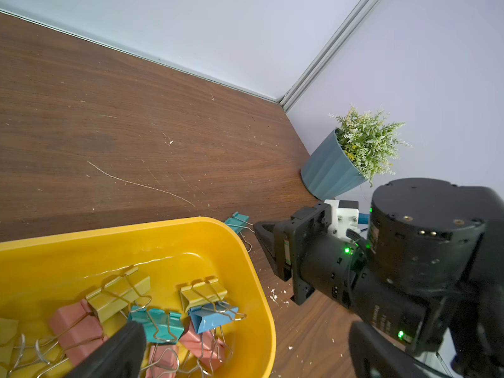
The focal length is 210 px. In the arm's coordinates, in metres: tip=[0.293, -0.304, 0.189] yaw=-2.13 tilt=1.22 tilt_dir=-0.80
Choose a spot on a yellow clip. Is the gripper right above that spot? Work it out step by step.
Yellow clip: pixel (110, 298)
Spot straight below the gripper: (149, 356)
Error right in the image ≈ -0.048 m
Error up in the image ≈ 0.039 m
Image right, in the arm's axes = (cos(yaw), sin(yaw)) = (cos(-2.13), sin(-2.13)) = (-0.531, -0.848)
Image up, in the arm's axes = (-sin(yaw), cos(yaw)) = (0.848, -0.531)
Move = error right × image right + error up × image up = -0.048 × (-0.531, -0.848) + 0.039 × (0.848, -0.531) = (0.059, 0.020) m
Goal = tip + move = (0.293, -0.304) + (0.059, 0.020) = (0.352, -0.284) m
Length of the move = √(0.059² + 0.020²) = 0.062 m
Lined up (within 0.02 m)? 0.062 ≥ 0.02, so no
